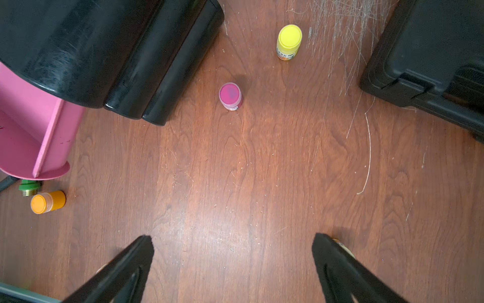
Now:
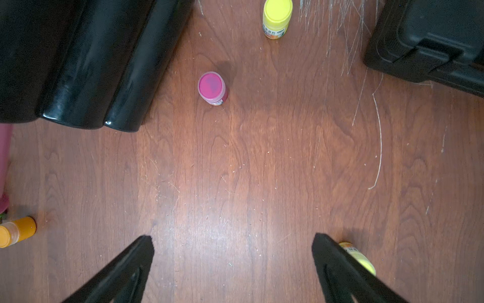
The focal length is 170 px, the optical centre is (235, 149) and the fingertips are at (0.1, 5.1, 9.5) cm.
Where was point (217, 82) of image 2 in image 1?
[235, 92]
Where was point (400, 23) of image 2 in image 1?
[386, 59]
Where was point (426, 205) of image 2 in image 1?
[406, 213]
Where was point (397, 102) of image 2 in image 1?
[386, 121]
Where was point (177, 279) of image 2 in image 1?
[184, 258]
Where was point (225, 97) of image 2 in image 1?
[240, 104]
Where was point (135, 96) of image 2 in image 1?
[167, 97]
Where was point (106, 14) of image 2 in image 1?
[159, 33]
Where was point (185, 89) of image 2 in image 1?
[206, 94]
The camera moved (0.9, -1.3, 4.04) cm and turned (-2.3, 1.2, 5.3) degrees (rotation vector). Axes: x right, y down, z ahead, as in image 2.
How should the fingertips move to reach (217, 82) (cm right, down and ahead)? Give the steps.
In image 1: (235, 92)
Lens distortion: small
With the camera's turn undone = (235, 92) rotated by (2.3, -1.2, -5.3) degrees = (226, 85)
Parallax in x = 226 - 217 = 9 px, too small to triangulate
Depth ≈ 20.7 cm
Right of the camera ≈ -2.2 cm
Down from the camera ≈ -7.6 cm
Offset = (right, down, depth) - fingertips = (-2.2, -7.6, 20.7) - (0.1, 5.1, 9.5) = (-2.3, -12.7, 11.2) cm
Between the fingers? no
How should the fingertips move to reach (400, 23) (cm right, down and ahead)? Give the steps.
In image 1: (386, 59)
Lens distortion: small
With the camera's turn undone = (386, 59) rotated by (2.3, -1.2, -5.3) degrees = (374, 38)
Parallax in x = 374 - 400 = -26 px
Pixels from centre = 374 - 235 = 139 px
Depth = (focal length * move right - pixels from centre * move ahead) / parallax = (170 * 0.9 - 139 * 4.04) / (-26) = (153 - 561.56) / (-26) = -408.56 / (-26) = 15.7 cm
Right of the camera ≈ 15.4 cm
Down from the camera ≈ -10.8 cm
Offset = (right, down, depth) - fingertips = (15.4, -10.8, 15.7) - (0.1, 5.1, 9.5) = (15.3, -15.9, 6.2) cm
Between the fingers? no
